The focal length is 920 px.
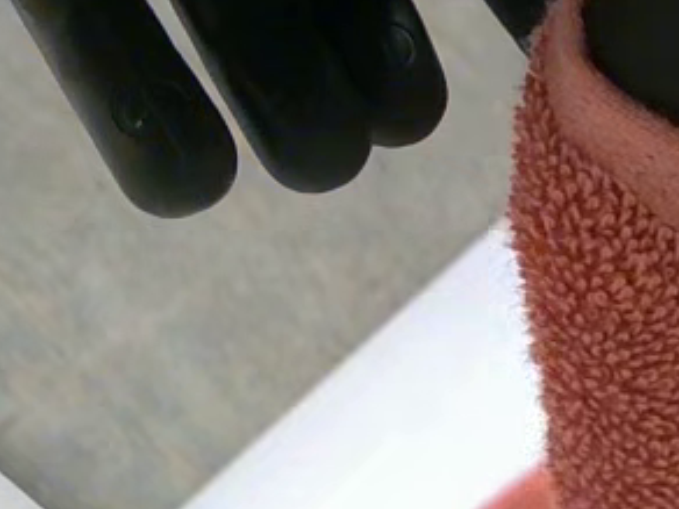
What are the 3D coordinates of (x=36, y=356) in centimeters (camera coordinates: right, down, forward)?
(-22.0, 7.4, 69.2)

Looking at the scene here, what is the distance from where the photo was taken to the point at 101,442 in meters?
0.712

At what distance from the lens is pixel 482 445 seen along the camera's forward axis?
0.452 meters

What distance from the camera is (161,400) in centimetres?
70.8

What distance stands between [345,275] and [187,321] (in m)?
0.122

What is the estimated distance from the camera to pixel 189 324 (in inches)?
27.41

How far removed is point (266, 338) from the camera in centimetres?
70.4

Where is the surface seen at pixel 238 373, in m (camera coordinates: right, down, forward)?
(-0.075, 0.089, 0.708)

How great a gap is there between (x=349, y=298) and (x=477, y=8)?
23.8 cm

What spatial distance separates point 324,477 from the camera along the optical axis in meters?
0.566

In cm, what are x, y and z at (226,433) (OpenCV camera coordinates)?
(-8.5, 13.6, 71.8)

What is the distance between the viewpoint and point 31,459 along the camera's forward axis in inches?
27.97

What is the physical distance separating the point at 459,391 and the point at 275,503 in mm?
154

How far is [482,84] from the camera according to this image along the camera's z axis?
26.46 inches

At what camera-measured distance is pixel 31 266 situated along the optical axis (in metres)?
0.676
